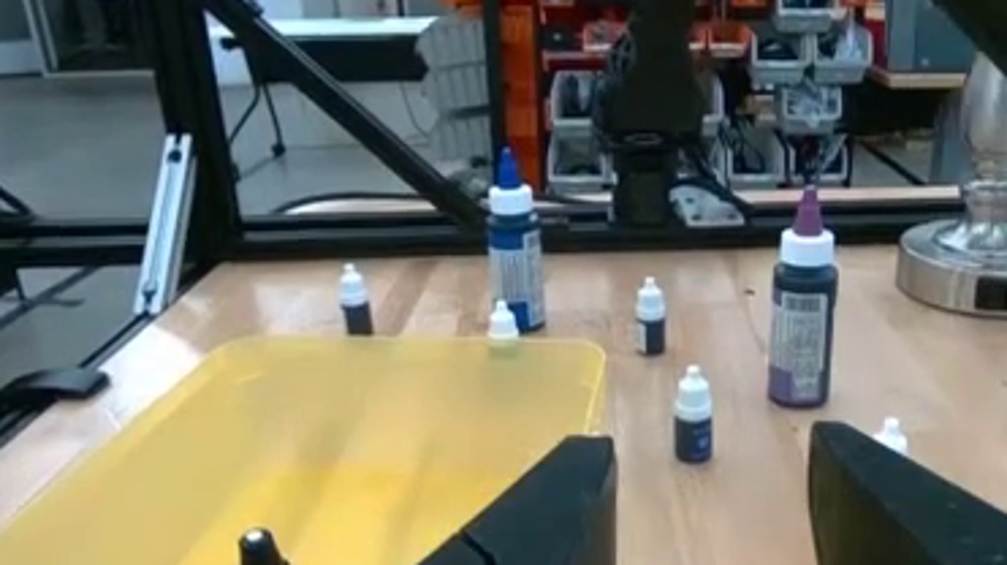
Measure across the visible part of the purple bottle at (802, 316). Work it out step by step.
True size: about 11.9 cm
Edge pixels: (795, 406), (813, 187)
Size in the image = sqrt((813 - 795)^2 + (406 - 187)^2) = 220 px
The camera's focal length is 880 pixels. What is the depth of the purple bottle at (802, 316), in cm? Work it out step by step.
Depth = focal length * true size / size in the image = 880 * 11.9 / 220 = 47.6 cm
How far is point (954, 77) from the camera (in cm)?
215.1
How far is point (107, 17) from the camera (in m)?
4.875
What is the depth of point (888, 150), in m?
2.547
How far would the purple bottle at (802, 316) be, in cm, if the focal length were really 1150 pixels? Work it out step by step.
Depth = focal length * true size / size in the image = 1150 * 11.9 / 220 = 62.2 cm
